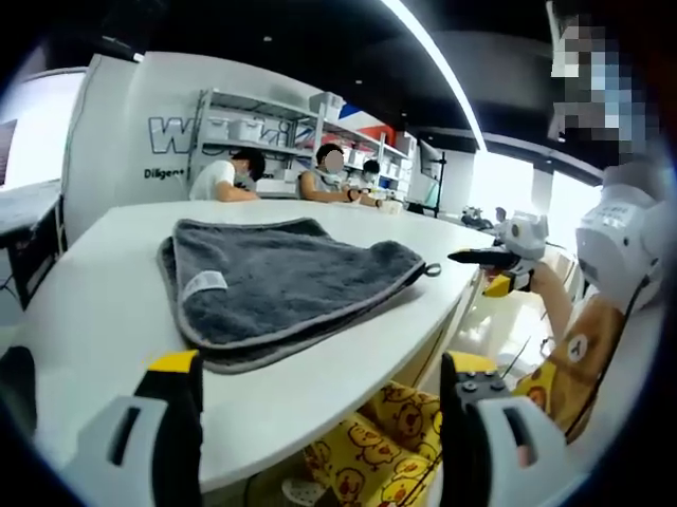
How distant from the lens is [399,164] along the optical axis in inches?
211.05

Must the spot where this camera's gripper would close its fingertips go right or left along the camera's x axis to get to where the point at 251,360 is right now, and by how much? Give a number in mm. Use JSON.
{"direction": "left", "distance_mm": 62}

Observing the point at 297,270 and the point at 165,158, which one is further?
the point at 165,158

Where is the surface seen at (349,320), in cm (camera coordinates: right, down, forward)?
(1.9, 7.2, 23.6)

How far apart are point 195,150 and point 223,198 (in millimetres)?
2001

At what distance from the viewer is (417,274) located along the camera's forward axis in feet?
1.076

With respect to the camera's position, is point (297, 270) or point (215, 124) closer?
point (297, 270)

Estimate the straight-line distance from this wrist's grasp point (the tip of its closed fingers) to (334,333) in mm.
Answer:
95

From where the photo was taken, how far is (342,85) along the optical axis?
3.362 m

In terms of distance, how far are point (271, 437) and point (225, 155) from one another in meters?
3.196

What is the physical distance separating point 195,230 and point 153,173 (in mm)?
2655

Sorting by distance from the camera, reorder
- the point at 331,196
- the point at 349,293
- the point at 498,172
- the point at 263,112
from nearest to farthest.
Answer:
1. the point at 349,293
2. the point at 331,196
3. the point at 263,112
4. the point at 498,172

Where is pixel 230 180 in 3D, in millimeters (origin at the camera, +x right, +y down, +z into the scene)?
(-623, -453, 1207)

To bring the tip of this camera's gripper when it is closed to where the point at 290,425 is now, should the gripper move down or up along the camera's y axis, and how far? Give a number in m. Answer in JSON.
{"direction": "down", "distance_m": 0.060}

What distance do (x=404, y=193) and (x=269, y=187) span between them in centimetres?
413.5

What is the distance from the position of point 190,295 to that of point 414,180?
6.430 m

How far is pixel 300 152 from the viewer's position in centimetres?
288.8

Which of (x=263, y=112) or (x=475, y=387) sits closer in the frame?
(x=475, y=387)

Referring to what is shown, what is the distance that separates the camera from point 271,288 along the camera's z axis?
252mm

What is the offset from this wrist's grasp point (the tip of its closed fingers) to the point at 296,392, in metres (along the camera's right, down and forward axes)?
(-0.024, 0.051, 0.015)

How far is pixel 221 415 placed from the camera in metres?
0.104

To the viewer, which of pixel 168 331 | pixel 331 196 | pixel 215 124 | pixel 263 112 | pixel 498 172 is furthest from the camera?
pixel 498 172

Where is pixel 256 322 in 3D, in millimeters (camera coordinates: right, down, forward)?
(-68, 62, 187)

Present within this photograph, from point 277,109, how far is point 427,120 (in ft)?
14.112

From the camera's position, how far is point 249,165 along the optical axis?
4.865 feet

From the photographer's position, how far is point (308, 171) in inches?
79.44

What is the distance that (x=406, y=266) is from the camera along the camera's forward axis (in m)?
0.319
